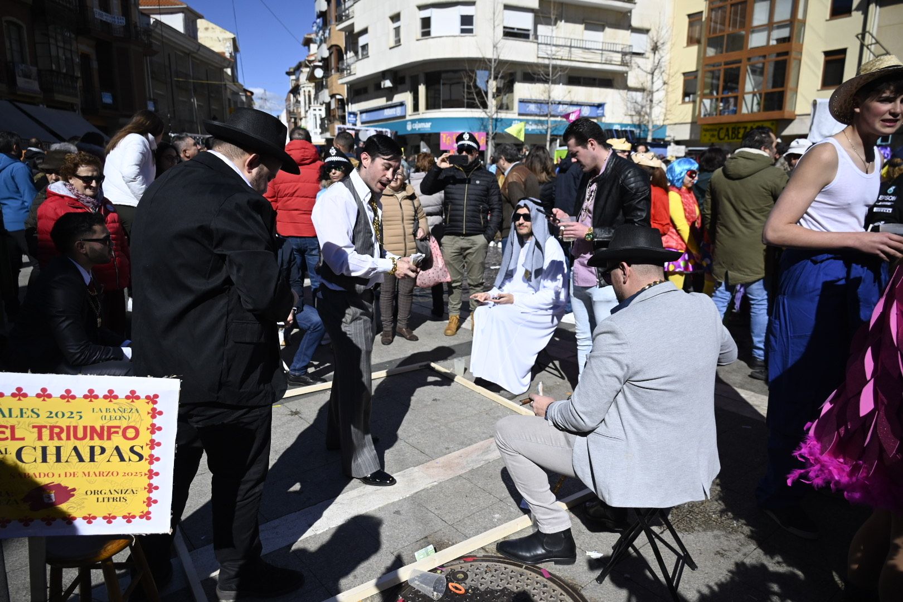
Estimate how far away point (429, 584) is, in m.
2.564
